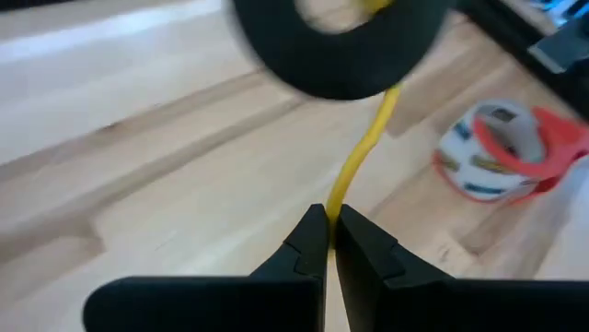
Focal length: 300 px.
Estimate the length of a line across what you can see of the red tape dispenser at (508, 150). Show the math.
Physical size ~ 11.1 cm
Opposite edges: (465, 196), (548, 110)
Size in the image = sqrt((548 - 465)**2 + (196 - 110)**2) = 120 px
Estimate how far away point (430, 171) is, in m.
0.285
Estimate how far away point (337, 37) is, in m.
0.084
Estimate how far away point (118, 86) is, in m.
0.243
